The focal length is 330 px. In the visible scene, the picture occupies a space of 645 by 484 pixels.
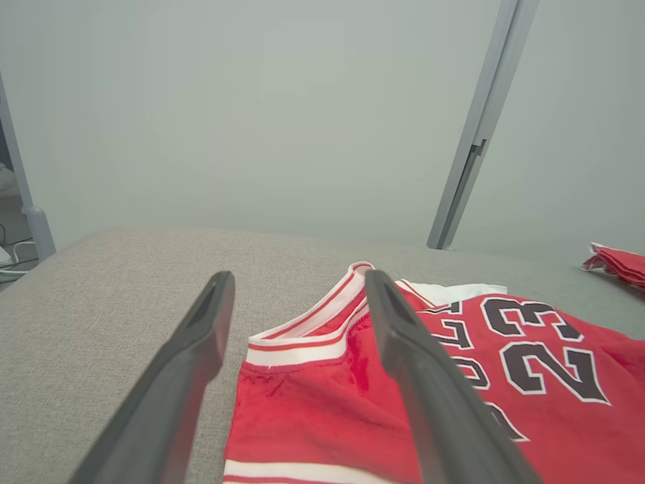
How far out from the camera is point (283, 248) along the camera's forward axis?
44.9 centimetres

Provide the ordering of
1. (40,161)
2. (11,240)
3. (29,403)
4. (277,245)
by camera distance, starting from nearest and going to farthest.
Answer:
(29,403)
(277,245)
(40,161)
(11,240)

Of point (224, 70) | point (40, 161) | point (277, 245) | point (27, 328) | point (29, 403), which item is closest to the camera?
point (29, 403)

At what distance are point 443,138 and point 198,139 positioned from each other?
0.523 metres

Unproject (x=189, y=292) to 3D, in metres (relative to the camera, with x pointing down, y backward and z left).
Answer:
(0.052, -0.329, 0.135)

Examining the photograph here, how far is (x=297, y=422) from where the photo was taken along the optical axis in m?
0.197

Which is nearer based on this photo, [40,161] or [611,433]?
[611,433]

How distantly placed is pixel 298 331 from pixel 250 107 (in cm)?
56.5

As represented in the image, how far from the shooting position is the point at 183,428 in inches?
2.41

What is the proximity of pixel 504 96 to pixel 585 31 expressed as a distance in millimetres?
179

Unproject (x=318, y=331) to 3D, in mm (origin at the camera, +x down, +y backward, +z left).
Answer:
(70, -255, 3)

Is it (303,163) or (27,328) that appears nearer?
(27,328)

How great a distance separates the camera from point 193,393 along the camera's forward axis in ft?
0.220

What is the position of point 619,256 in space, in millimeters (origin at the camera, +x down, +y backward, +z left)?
(21, -491, -439)

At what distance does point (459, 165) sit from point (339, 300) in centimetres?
58.3

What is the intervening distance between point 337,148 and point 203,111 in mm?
290

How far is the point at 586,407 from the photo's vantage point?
22.5 cm

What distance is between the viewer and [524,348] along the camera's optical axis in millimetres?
253

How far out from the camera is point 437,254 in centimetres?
49.9

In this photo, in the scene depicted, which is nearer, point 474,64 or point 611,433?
point 611,433

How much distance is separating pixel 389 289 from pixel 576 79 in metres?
0.844

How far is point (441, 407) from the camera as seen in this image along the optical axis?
0.061 m

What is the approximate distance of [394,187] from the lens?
0.766 m
